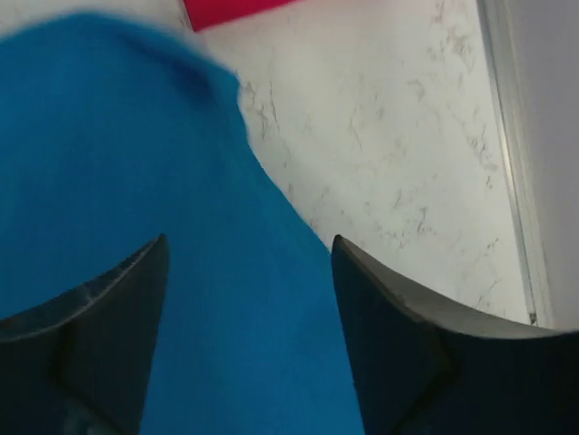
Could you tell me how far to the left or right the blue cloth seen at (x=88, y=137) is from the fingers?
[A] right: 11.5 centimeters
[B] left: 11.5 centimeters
B

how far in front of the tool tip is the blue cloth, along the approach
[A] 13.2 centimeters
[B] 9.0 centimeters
A

